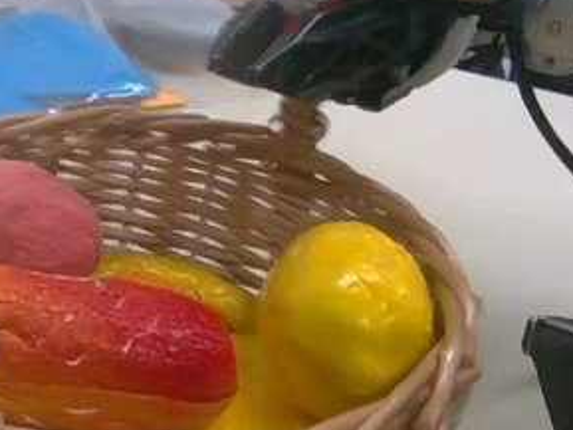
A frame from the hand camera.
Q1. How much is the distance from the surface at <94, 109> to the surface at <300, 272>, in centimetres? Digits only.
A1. 11.3

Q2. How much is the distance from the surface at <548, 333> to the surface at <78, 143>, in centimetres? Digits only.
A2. 23.3

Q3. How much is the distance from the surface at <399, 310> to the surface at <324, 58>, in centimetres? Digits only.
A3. 9.7

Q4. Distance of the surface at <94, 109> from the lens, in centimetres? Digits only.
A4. 30.0

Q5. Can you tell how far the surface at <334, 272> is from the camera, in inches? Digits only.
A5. 9.4

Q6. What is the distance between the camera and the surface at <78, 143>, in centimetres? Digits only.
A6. 30.1

